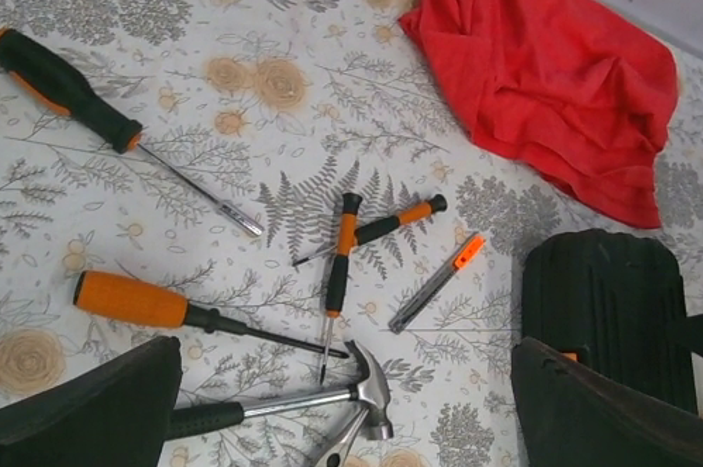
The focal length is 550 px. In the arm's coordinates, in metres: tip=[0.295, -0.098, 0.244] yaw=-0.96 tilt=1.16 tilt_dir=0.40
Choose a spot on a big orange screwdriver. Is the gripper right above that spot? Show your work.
Big orange screwdriver: at (117, 297)
Where the gripper would land: (197, 384)
Gap right in the picture ≈ -0.054 m
Gap up in the picture ≈ 0.049 m
Picture right, in the arm's axes = (cos(yaw), sin(yaw)) = (cos(-0.96), sin(-0.96)) = (0.574, -0.819)
Picture up, in the arm's axes = (-sin(yaw), cos(yaw)) = (0.819, 0.574)
Move = gap right · picture right + gap up · picture up = -0.054 · (0.574, -0.819) + 0.049 · (0.819, 0.574) = (0.009, 0.072) m
Target = tip + move = (0.295, -0.098) + (0.009, 0.072) = (0.304, -0.026) m
Distance to move = √(0.009² + 0.072²) = 0.073 m
Lined up (within 0.02 m)? 0.073 ≥ 0.02, so no
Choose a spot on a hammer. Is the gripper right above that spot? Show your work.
Hammer: at (199, 419)
Where the gripper would land: (197, 384)
Gap right in the picture ≈ 0.000 m
Gap up in the picture ≈ -0.022 m
Picture right, in the arm's axes = (cos(yaw), sin(yaw)) = (cos(-0.96), sin(-0.96)) = (0.574, -0.819)
Picture up, in the arm's axes = (-sin(yaw), cos(yaw)) = (0.819, 0.574)
Move = gap right · picture right + gap up · picture up = 0.000 · (0.574, -0.819) + (-0.022) · (0.819, 0.574) = (-0.018, -0.013) m
Target = tip + move = (0.295, -0.098) + (-0.018, -0.013) = (0.277, -0.111) m
Distance to move = √((-0.018)² + (-0.013)²) = 0.022 m
Lined up (within 0.02 m)? 0.022 ≥ 0.02, so no
